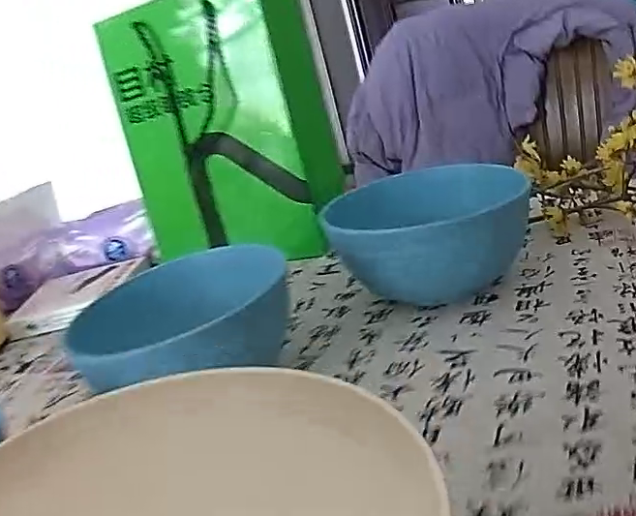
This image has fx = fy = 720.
**From where this photo was taken, how far away is the table located at (627, 448)? Tell me briefly.**
About 29.8 centimetres from the camera.

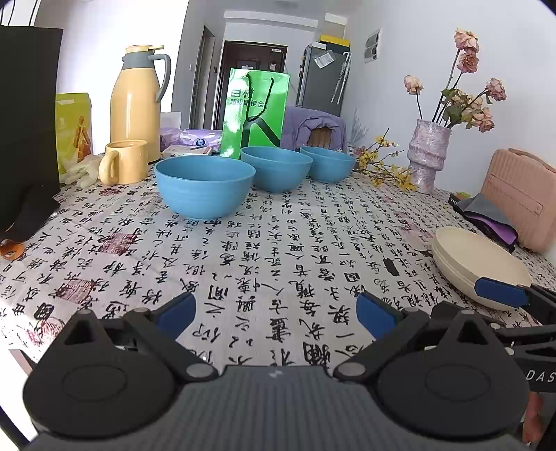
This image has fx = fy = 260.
**From where this photo was taken, how far away is the yellow thermos located at (137, 104)? Tell me briefly.**
About 49.4 centimetres from the camera.

